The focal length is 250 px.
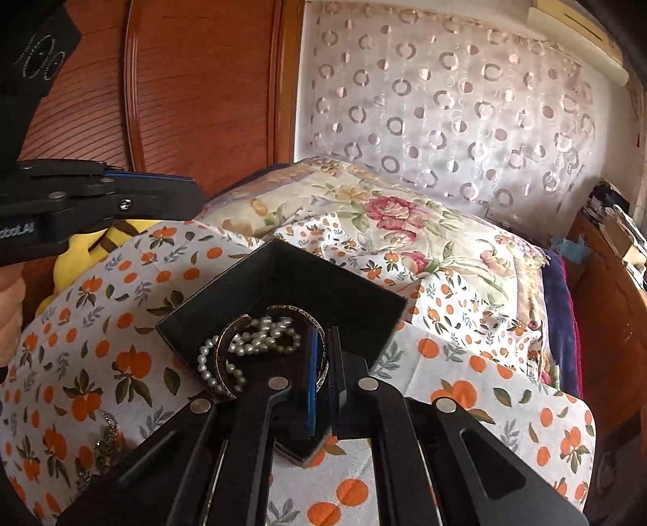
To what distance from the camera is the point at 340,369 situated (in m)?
0.085

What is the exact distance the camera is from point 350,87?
1.540 metres

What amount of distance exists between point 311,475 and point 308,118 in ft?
7.508

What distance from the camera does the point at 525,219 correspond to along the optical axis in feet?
4.547

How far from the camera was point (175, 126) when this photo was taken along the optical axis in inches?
25.53

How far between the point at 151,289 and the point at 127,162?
26.97 inches

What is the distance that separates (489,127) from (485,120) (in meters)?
0.058

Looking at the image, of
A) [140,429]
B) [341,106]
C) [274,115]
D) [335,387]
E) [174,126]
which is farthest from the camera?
[341,106]

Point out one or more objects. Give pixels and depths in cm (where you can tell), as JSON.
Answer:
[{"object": "silver cuff bangle", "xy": [227, 348]}, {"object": "black square box", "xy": [283, 275], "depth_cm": 22.2}, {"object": "orange-print bedsheet", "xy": [465, 364], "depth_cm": 18.5}, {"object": "wardrobe", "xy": [194, 93], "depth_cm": 63.8}, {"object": "pearl necklace", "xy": [259, 340]}]

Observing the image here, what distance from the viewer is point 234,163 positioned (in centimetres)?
99.1

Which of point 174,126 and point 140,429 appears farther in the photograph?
point 174,126

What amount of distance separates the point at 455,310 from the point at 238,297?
1.440ft

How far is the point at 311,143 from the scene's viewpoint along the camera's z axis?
199.4cm

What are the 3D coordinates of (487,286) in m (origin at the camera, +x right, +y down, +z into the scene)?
(0.522, 0.043, 0.665)

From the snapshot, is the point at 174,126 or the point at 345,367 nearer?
the point at 345,367

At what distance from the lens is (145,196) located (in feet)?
0.256

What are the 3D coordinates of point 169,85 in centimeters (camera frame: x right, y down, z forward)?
(-51.0, -62.8, 53.3)

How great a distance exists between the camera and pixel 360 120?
168.1 centimetres
